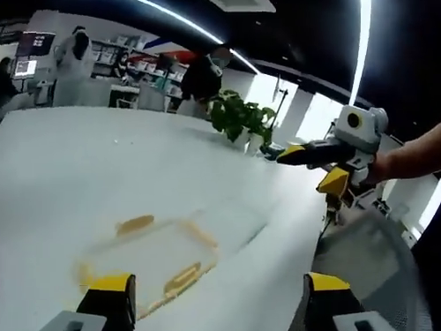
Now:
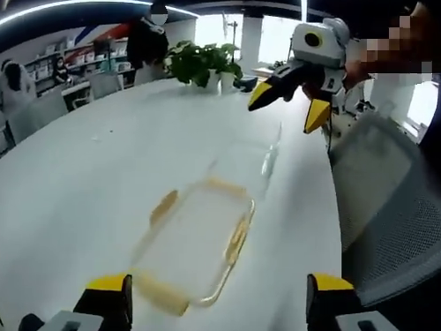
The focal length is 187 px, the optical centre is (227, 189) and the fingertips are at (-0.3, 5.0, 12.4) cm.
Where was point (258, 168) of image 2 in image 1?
[240, 232]
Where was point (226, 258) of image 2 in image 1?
[164, 290]
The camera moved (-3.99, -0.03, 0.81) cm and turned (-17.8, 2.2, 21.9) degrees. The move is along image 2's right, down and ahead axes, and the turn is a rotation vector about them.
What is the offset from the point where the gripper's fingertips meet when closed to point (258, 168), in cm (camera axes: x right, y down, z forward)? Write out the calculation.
In image 1: (240, 232)
Lens distortion: small
With the camera's turn undone = (240, 232) rotated by (17.8, -2.2, -21.9) degrees = (237, 168)
Disparity in x = 237 - 258 = -21 px
Pixels from centre = 237 - 227 = 10 px
Depth = (focal length * move right - pixels from centre * move ahead) / disparity = (187 * (-3.99) - 10 * 0.81) / (-21) = (-746.13 - 8.1) / (-21) = -754.23 / (-21) = 35.9 cm
Right of the camera ~ 6.1 cm
Down from the camera ~ -4.1 cm
Offset = (right, down, depth) - fingertips = (6.1, -4.1, 35.9) - (-0.3, 5.0, 12.4) = (6.4, -9.1, 23.5) cm
Between the fingers? no
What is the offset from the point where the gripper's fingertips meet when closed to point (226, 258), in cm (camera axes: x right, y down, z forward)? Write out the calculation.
In image 1: (164, 290)
Lens distortion: significant, but it mostly cancels in the depth
With the camera's turn undone = (164, 290) rotated by (17.8, -2.2, -21.9) degrees = (192, 241)
Disparity in x = 192 - 226 = -34 px
Pixels from centre = 192 - 227 = -35 px
Depth = (focal length * move right - pixels from centre * move ahead) / disparity = (187 * (-3.99) - (-35) * 0.81) / (-34) = (-746.13 - (-28.35)) / (-34) = -717.78 / (-34) = 21.1 cm
Right of the camera ~ -0.2 cm
Down from the camera ~ 8.1 cm
Offset = (right, down, depth) - fingertips = (-0.2, 8.1, 21.1) - (-0.3, 5.0, 12.4) = (0.1, 3.1, 8.7) cm
Between the fingers? no
